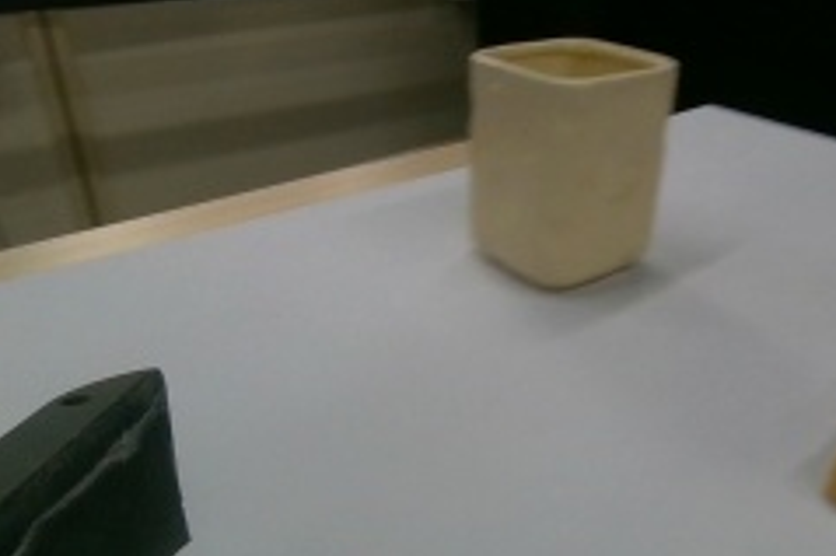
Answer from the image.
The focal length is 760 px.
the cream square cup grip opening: 9.7 centimetres
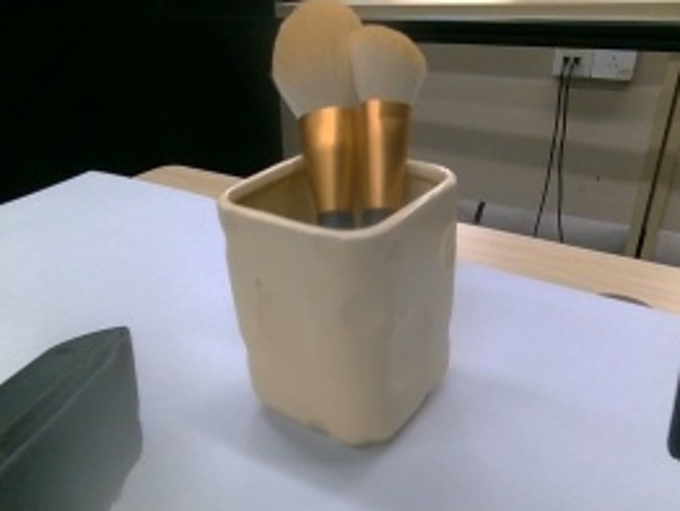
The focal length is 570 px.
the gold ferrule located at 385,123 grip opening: 1.8 centimetres
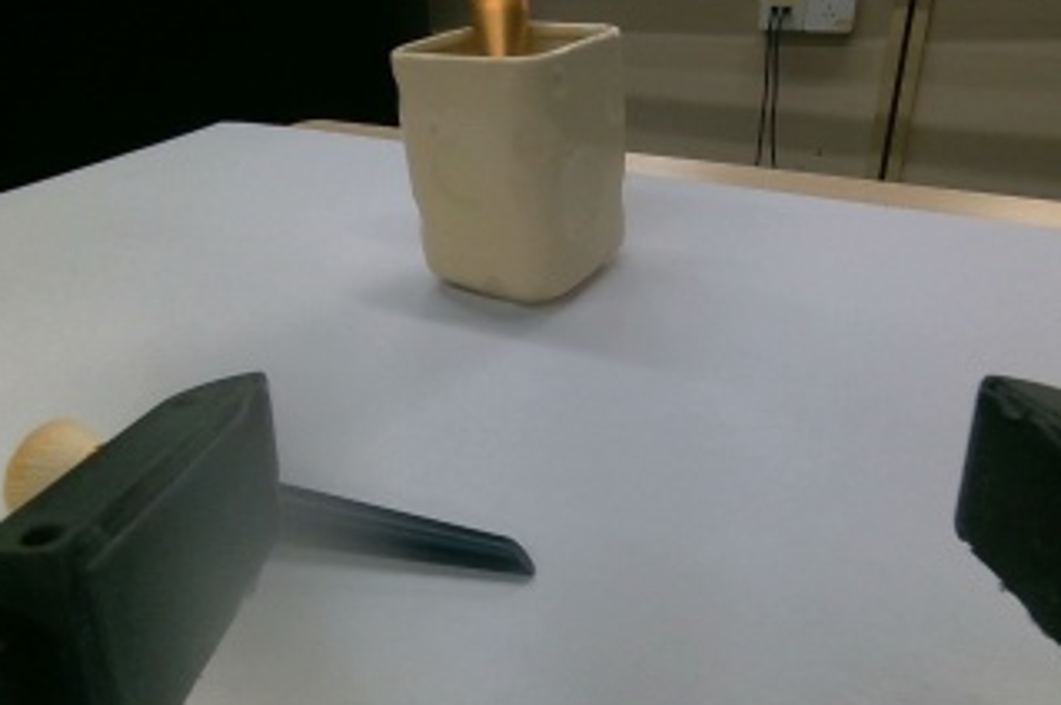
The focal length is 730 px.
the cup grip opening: 9.5 centimetres
